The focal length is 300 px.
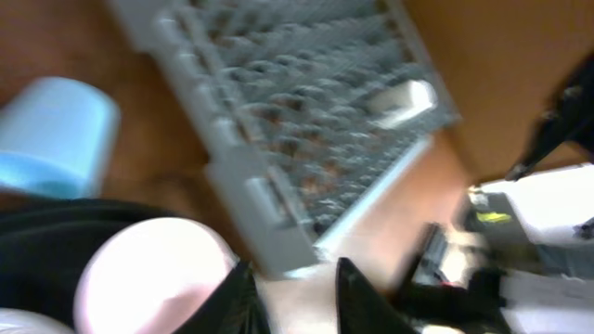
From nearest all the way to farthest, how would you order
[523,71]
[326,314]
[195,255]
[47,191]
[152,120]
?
[47,191] → [195,255] → [152,120] → [326,314] → [523,71]

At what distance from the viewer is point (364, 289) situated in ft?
0.234

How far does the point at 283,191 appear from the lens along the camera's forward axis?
29.8 cm

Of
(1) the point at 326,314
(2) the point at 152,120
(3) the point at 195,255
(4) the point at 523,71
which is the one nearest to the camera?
(3) the point at 195,255

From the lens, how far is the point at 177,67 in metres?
0.319

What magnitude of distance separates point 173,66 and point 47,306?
0.807 ft

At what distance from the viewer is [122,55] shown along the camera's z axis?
33.8 cm

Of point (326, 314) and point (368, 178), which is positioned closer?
point (326, 314)

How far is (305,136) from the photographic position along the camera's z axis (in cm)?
46.6

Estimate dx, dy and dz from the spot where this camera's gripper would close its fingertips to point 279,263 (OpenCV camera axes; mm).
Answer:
(-20, 77, 253)

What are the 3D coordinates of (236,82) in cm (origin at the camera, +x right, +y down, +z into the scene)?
(-8.3, -11.6, 40.8)

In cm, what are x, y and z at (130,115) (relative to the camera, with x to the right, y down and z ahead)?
(-18.1, -5.7, 32.5)

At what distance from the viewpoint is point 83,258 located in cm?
26.3

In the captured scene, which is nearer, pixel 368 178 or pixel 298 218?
pixel 298 218

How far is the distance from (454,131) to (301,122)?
613 millimetres

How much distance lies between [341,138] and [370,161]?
0.247 ft

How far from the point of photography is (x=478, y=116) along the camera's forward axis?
82.2cm

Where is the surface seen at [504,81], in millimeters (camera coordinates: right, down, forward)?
(521, -218, 751)

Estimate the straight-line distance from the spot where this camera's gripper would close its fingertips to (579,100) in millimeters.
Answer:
187

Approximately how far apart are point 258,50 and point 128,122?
0.708 feet

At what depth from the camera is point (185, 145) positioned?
1.163 feet

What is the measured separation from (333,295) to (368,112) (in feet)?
1.112

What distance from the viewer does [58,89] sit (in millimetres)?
247

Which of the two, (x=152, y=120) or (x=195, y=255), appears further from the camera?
(x=152, y=120)

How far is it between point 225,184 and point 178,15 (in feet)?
0.598

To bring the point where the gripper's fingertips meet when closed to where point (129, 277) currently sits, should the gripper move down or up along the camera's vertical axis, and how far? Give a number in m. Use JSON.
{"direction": "down", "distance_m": 0.069}

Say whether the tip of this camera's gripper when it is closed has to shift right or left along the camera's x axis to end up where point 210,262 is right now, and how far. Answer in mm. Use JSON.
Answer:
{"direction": "left", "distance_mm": 87}
